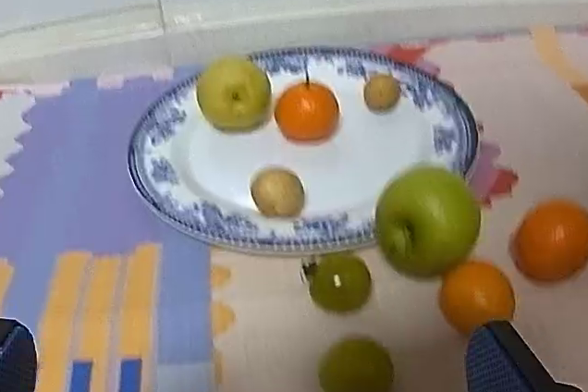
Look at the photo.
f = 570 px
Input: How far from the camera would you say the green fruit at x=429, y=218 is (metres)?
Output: 0.232 m
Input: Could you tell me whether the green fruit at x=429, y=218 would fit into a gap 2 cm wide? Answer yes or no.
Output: no
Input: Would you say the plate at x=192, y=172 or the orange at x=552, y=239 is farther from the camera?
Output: the plate
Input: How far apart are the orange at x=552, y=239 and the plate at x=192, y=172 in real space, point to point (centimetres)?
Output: 20.9 cm
